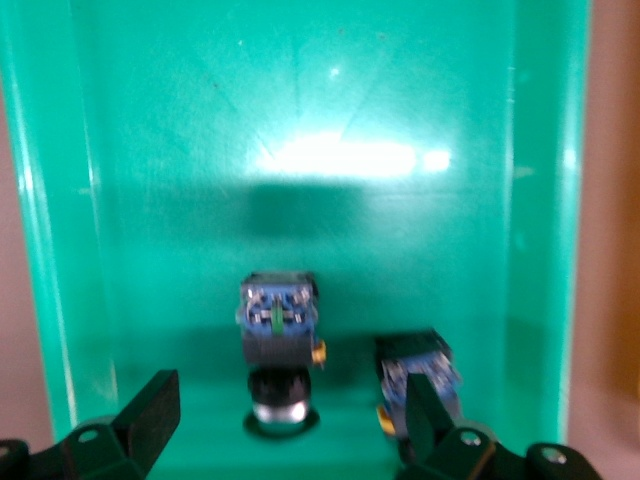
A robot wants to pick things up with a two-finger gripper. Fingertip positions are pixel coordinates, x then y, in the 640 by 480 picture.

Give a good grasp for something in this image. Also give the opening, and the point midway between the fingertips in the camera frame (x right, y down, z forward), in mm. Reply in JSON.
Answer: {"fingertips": [[231, 360], [345, 359]], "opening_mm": 59, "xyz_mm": [-18, 61, 200]}

